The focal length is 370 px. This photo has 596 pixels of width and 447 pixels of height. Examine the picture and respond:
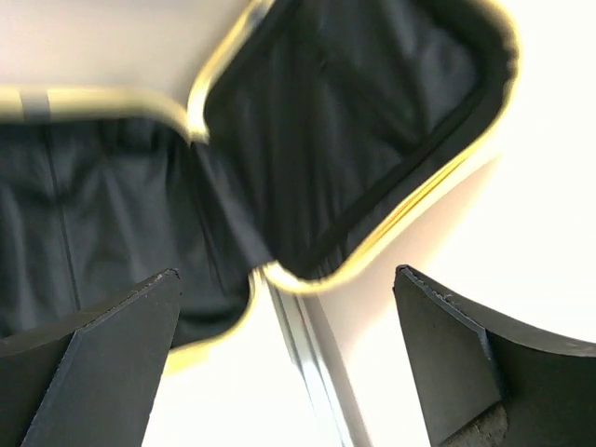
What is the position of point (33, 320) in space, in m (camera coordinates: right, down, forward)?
(-0.321, 0.114, 0.440)

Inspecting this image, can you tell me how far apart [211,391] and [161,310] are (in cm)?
42.3

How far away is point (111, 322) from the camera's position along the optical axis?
94mm

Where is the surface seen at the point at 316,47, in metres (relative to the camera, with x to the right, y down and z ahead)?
(0.022, -0.238, 0.486)

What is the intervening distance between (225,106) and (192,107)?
0.063 metres

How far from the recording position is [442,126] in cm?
37.1

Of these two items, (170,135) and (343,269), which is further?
(170,135)

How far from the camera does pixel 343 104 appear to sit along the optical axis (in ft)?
1.492

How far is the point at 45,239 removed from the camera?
0.502 metres

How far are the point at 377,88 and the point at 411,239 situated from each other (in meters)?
0.197

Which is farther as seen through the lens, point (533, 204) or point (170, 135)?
point (170, 135)

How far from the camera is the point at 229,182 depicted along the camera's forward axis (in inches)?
21.83

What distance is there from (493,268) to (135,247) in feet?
1.567

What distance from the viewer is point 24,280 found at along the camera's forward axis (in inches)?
18.01

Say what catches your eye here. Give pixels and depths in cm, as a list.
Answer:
- luggage [326, 140]: 46.9 cm

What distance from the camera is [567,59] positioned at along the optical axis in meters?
0.364

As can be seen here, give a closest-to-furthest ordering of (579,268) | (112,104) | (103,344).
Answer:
(103,344) < (579,268) < (112,104)

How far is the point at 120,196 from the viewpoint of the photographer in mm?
573
